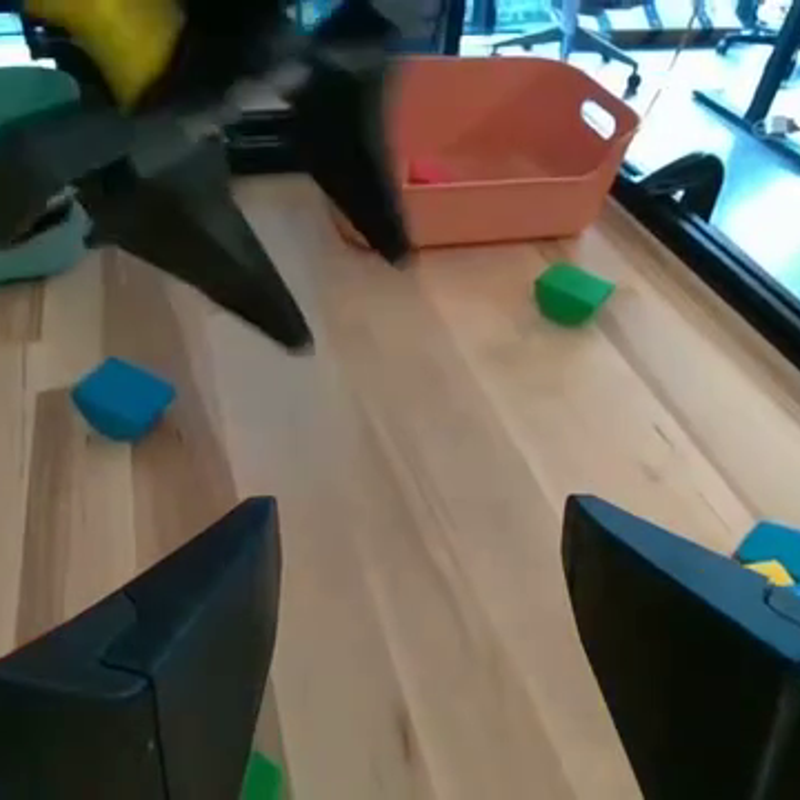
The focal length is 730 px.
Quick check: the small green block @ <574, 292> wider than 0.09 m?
no

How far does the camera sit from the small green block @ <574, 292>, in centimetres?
41.2 cm

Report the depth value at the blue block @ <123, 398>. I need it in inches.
12.8 in

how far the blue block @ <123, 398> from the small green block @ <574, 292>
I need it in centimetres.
25.1 cm

